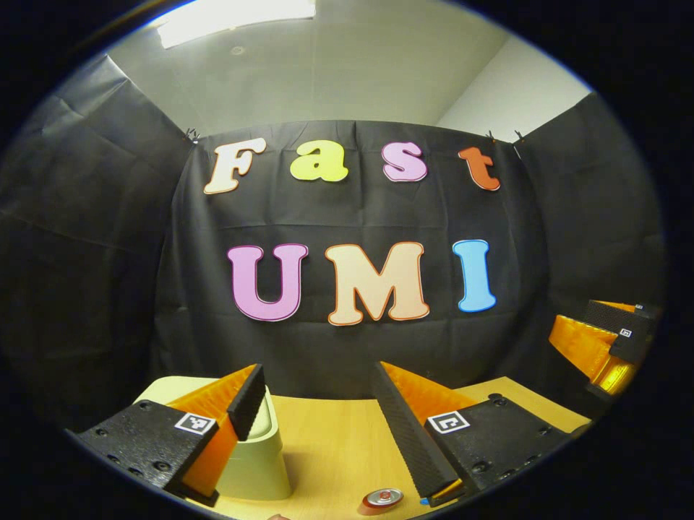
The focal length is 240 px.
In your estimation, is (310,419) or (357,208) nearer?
(310,419)

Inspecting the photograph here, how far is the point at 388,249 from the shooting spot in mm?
760

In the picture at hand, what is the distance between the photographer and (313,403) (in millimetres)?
615

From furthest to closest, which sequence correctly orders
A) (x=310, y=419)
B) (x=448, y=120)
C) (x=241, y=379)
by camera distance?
1. (x=448, y=120)
2. (x=310, y=419)
3. (x=241, y=379)

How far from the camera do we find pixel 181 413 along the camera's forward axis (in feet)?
0.181

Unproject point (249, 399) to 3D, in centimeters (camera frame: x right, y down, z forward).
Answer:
(-5.2, 9.0, 9.9)

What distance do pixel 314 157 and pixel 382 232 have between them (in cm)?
43.8

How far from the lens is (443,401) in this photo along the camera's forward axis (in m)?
0.088

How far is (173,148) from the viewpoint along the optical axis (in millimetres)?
680

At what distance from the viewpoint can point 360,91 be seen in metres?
1.377

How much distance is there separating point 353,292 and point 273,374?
44.6cm

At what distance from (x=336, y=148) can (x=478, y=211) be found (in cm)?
63.3

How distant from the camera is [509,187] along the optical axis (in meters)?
0.755

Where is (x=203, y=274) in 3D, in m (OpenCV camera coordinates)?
(-0.543, 0.061, 0.746)

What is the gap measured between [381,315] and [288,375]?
0.409 metres

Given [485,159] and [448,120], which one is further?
[448,120]

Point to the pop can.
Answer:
(384, 497)

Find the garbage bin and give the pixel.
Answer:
(253, 462)

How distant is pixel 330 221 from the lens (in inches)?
30.73
